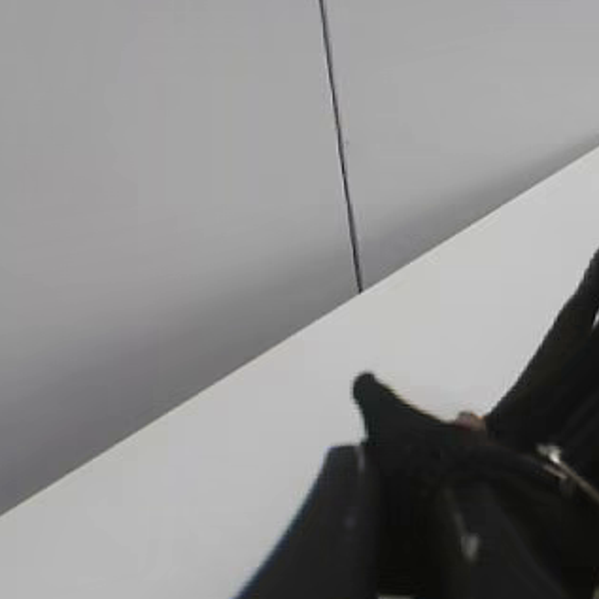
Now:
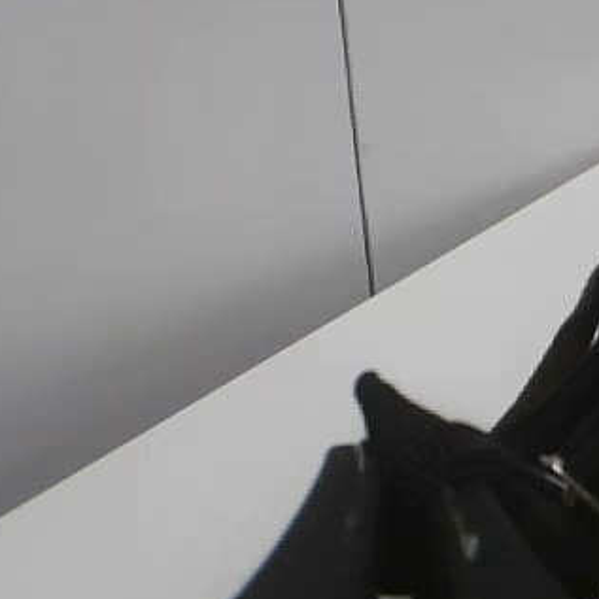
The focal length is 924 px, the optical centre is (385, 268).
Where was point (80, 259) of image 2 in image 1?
[69, 261]
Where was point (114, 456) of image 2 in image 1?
[107, 456]
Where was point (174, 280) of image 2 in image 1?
[164, 280]
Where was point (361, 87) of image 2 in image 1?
[346, 84]
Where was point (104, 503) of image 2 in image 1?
[98, 503]
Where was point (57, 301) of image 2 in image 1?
[47, 303]
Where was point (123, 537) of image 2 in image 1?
[118, 536]
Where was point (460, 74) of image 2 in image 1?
[444, 68]
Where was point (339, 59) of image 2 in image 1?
[323, 56]
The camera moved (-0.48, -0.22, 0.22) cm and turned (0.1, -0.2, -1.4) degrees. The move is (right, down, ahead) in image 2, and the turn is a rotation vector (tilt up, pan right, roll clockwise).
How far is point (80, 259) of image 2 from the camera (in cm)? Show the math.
Same point in image 1: (69, 261)
Lens distortion: small
With the camera's turn undone = (69, 261) rotated by (-0.1, 0.2, 1.4) degrees = (73, 255)
Shift in x = 73 − 80 = -7 px, too small to triangulate
Depth ≈ 51.8 cm
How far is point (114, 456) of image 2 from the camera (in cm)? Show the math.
Same point in image 1: (107, 456)
Lens distortion: small
With the camera's turn undone = (107, 456) rotated by (-0.1, 0.2, 1.4) degrees = (106, 451)
Shift in x = 106 − 114 = -8 px, too small to triangulate
Depth ≈ 50.2 cm
